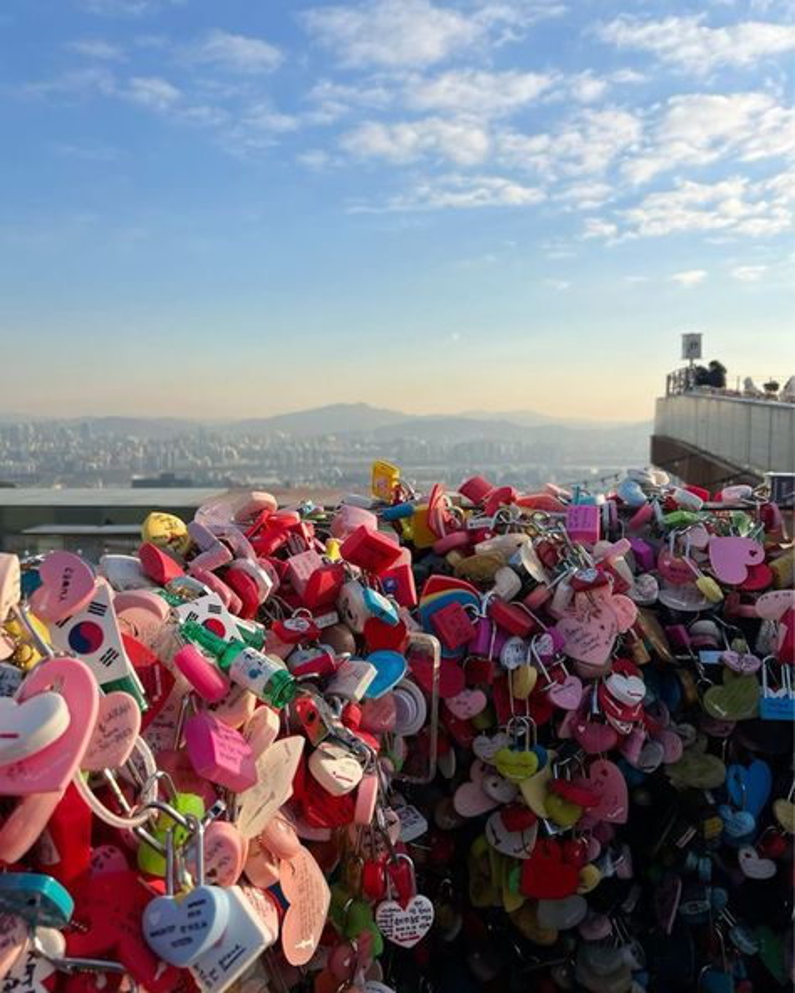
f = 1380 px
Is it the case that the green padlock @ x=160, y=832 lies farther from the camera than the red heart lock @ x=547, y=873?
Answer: no
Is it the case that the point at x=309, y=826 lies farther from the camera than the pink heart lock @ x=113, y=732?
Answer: yes
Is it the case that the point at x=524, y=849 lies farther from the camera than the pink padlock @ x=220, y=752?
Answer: yes
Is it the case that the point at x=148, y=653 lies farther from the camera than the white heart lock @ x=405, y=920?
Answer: no
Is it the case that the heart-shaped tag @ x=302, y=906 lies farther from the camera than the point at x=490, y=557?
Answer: no
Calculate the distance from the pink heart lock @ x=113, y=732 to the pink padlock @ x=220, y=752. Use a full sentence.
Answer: The distance from the pink heart lock @ x=113, y=732 to the pink padlock @ x=220, y=752 is 8.3 cm.
